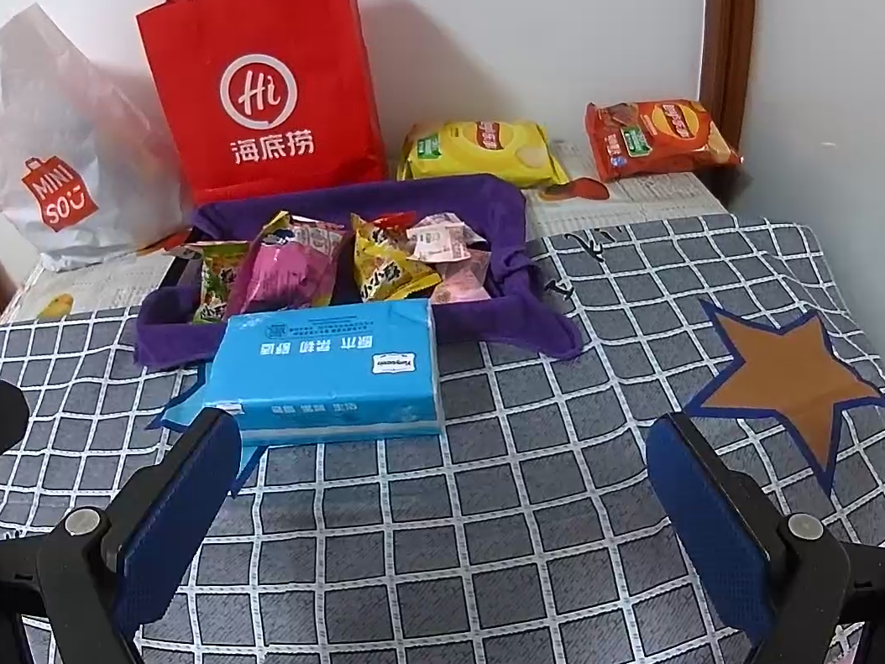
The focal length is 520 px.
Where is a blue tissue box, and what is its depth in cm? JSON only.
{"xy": [338, 372], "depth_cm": 31.7}
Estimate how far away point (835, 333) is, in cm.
37.2
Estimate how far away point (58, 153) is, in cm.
44.0
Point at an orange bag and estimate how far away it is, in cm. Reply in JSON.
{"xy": [636, 137], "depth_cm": 58.9}
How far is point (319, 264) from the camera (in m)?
0.407
